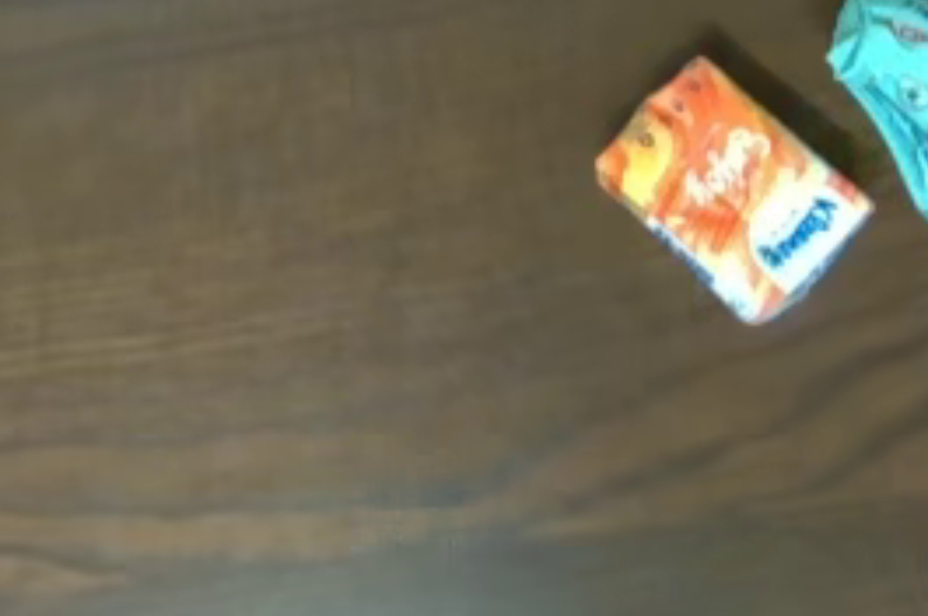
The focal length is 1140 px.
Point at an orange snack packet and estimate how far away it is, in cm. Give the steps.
Pixel: (719, 180)
Opposite edges: (637, 115), (821, 271)
Size in the image = sqrt((821 - 637)^2 + (271 - 115)^2) = 241 px
Physical size: about 7.5 cm
Distance = focal length * physical size / size in the image = 1140 * 7.5 / 241 = 35.5 cm
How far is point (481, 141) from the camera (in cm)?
41.7
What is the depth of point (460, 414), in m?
0.396
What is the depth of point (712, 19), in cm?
40.6
